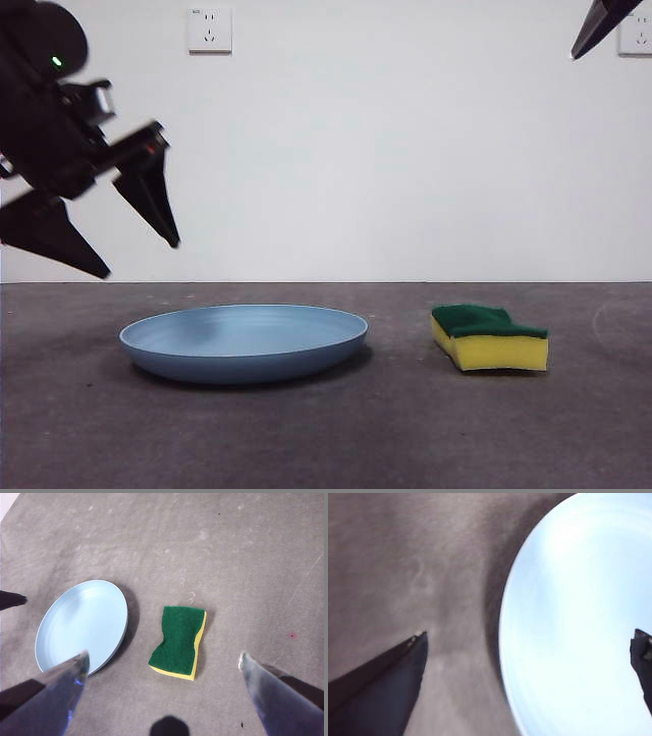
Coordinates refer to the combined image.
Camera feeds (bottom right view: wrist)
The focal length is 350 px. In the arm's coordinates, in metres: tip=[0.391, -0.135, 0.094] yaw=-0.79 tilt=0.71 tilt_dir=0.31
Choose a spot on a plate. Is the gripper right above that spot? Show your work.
Plate: at (625, 624)
Going straight down, the gripper lands at: (477, 652)
Error right in the image ≈ 0.105 m
Error up in the image ≈ 0.020 m
Image right, in the arm's axes = (cos(yaw), sin(yaw)) = (cos(-0.79), sin(-0.79)) = (0.704, -0.710)
Image up, in the arm's axes = (-sin(yaw), cos(yaw)) = (0.710, 0.704)
Move = error right · image right + error up · image up = 0.105 · (0.704, -0.710) + 0.020 · (0.710, 0.704) = (0.088, -0.060) m
Goal = tip + move = (0.391, -0.135) + (0.088, -0.060) = (0.479, -0.195) m
Distance to move = √(0.088² + (-0.060)²) = 0.107 m
Lined up (within 0.02 m)? 0.107 ≥ 0.02, so no
